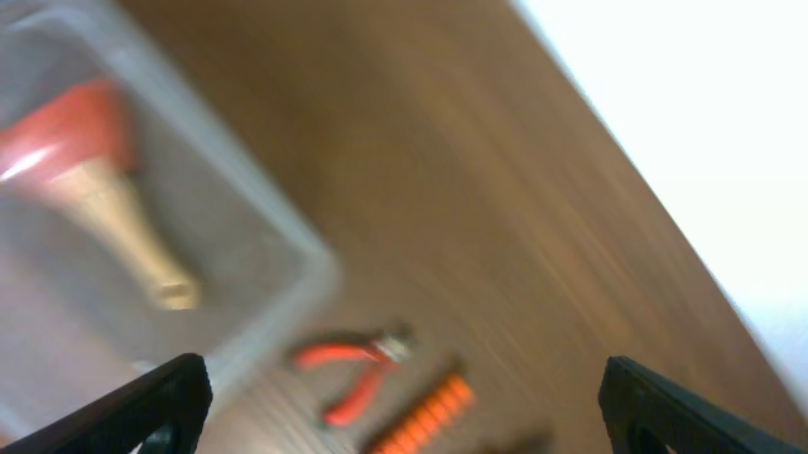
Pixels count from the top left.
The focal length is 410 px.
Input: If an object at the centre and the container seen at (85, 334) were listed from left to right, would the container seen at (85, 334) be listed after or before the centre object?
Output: before
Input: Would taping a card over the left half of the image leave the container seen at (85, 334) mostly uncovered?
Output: no
